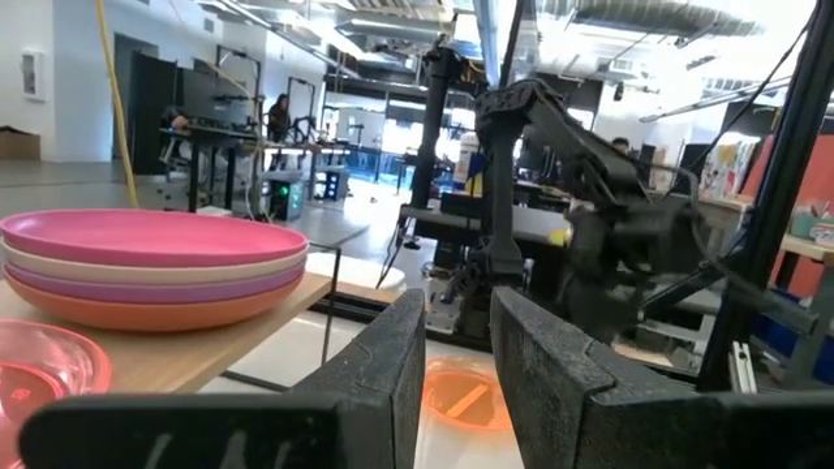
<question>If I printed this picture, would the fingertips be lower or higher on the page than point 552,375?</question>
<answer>higher</answer>
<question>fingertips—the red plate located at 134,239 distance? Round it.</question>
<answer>34 centimetres</answer>
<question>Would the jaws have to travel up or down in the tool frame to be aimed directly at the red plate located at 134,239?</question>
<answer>down</answer>
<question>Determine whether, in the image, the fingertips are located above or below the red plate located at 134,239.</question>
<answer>below</answer>
